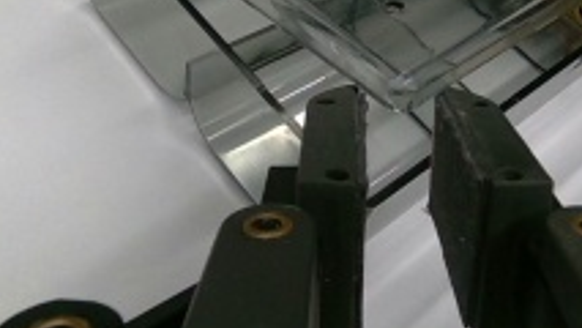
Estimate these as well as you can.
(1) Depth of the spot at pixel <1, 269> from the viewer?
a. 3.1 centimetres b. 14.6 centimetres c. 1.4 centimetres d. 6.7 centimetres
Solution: b.
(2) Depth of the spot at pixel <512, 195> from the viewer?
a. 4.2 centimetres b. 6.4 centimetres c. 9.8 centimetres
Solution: b.
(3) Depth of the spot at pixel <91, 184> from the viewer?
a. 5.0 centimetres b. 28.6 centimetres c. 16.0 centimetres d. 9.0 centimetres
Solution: c.
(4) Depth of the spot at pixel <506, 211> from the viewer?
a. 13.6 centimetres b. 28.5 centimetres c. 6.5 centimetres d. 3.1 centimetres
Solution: c.
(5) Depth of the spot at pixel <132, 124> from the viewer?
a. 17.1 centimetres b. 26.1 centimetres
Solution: a.
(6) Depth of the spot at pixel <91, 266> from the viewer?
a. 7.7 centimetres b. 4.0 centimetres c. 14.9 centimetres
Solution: c.
